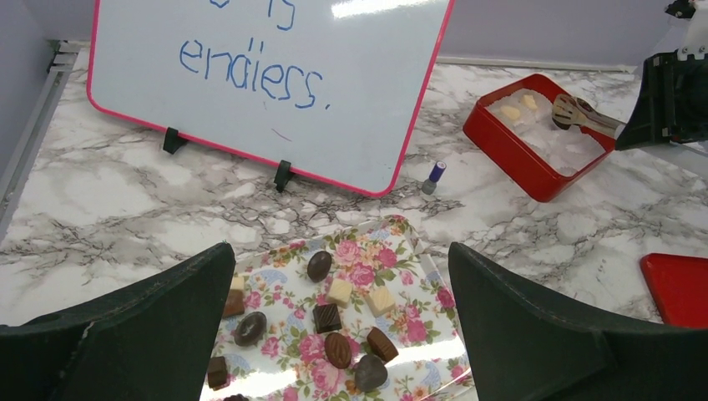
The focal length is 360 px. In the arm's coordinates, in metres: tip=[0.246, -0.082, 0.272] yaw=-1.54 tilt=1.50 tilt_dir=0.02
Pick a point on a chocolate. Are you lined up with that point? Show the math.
Chocolate: at (249, 332)
Spot straight below the gripper: (307, 375)
Error right in the picture ≈ -0.060 m
Error up in the picture ≈ 0.034 m
Picture right, in the arm's axes = (cos(yaw), sin(yaw)) = (cos(-1.54), sin(-1.54)) = (0.031, -1.000)
Picture up, in the arm's axes = (-sin(yaw), cos(yaw)) = (1.000, 0.031)
Move = error right · picture right + error up · picture up = -0.060 · (0.031, -1.000) + 0.034 · (1.000, 0.031) = (0.032, 0.061) m
Target = tip + move = (0.246, -0.082) + (0.032, 0.061) = (0.278, -0.021) m
Distance to move = √(0.032² + 0.061²) = 0.069 m
Lined up (within 0.02 m)? 0.069 ≥ 0.02, so no
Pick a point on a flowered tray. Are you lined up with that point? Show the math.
Flowered tray: at (281, 369)
Spot straight below the gripper: (307, 375)
Error right in the picture ≈ -0.026 m
Error up in the picture ≈ 0.004 m
Picture right, in the arm's axes = (cos(yaw), sin(yaw)) = (cos(-1.54), sin(-1.54)) = (0.031, -1.000)
Picture up, in the arm's axes = (-sin(yaw), cos(yaw)) = (1.000, 0.031)
Move = error right · picture right + error up · picture up = -0.026 · (0.031, -1.000) + 0.004 · (1.000, 0.031) = (0.003, 0.026) m
Target = tip + move = (0.246, -0.082) + (0.003, 0.026) = (0.249, -0.056) m
Distance to move = √(0.003² + 0.026²) = 0.026 m
Lined up (within 0.02 m)? 0.026 ≥ 0.02, so no
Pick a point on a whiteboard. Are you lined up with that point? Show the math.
Whiteboard: at (281, 79)
Spot straight below the gripper: (307, 375)
Error right in the picture ≈ -0.060 m
Error up in the picture ≈ 0.309 m
Picture right, in the arm's axes = (cos(yaw), sin(yaw)) = (cos(-1.54), sin(-1.54)) = (0.031, -1.000)
Picture up, in the arm's axes = (-sin(yaw), cos(yaw)) = (1.000, 0.031)
Move = error right · picture right + error up · picture up = -0.060 · (0.031, -1.000) + 0.309 · (1.000, 0.031) = (0.307, 0.070) m
Target = tip + move = (0.246, -0.082) + (0.307, 0.070) = (0.553, -0.012) m
Distance to move = √(0.307² + 0.070²) = 0.315 m
Lined up (within 0.02 m)? 0.315 ≥ 0.02, so no
